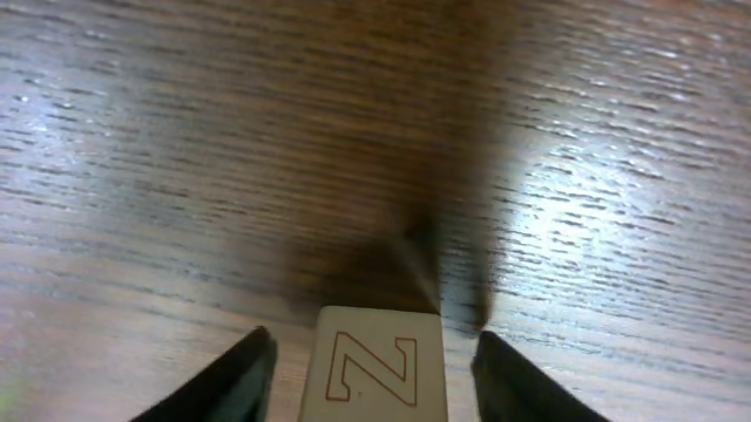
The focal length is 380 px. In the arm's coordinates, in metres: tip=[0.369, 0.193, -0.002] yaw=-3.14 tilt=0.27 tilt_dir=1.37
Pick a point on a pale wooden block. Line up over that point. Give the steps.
Pale wooden block: at (376, 374)
Going straight down, the gripper lands at: (372, 328)
Error right in the picture ≈ 0.001 m
Error up in the picture ≈ 0.012 m (as if seen from straight overhead; perspective puts the point's pixel below the landing spot)
Picture right, in the arm's axes = (cos(yaw), sin(yaw)) = (cos(-3.14), sin(-3.14)) = (-1.000, -0.002)
Picture up, in the arm's axes = (-sin(yaw), cos(yaw)) = (0.002, -1.000)
Move = error right × picture right + error up × picture up = 0.001 × (-1.000, -0.002) + 0.012 × (0.002, -1.000) = (-0.001, -0.012) m
Goal = tip + move = (0.369, 0.193) + (-0.001, -0.012) = (0.368, 0.181) m
Length of the move = √((-0.001)² + (-0.012)²) = 0.012 m
Lined up to begin with (within 0.02 m)? 0.012 < 0.02, so yes
